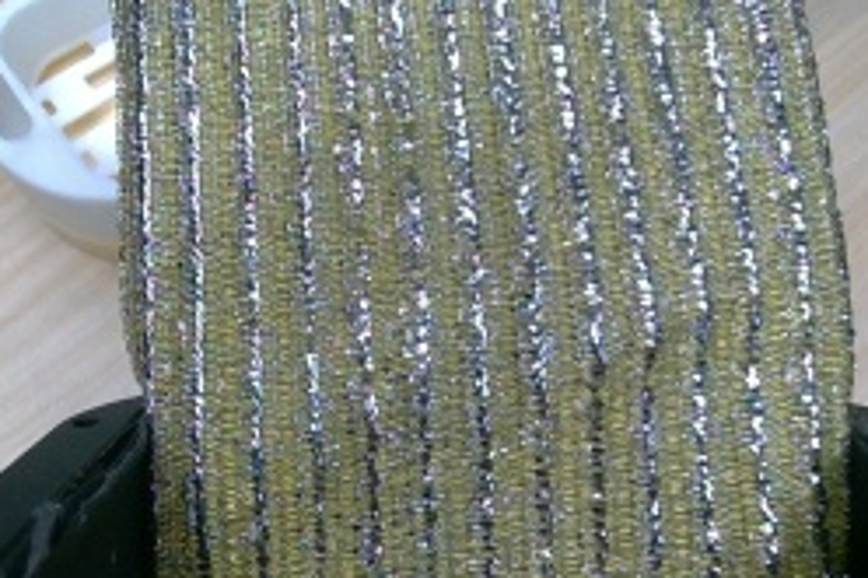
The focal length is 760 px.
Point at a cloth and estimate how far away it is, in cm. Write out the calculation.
Position in the image: (488, 313)
Endpoints: (153, 408), (850, 387)
Size in pixels = sqrt((850 - 153)^2 + (408 - 387)^2) = 697 px
Real size: about 7.5 cm
Depth = focal length * real size / size in pixels = 760 * 7.5 / 697 = 8.2 cm
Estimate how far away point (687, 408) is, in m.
0.08
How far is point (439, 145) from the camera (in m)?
0.09
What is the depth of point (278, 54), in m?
0.09
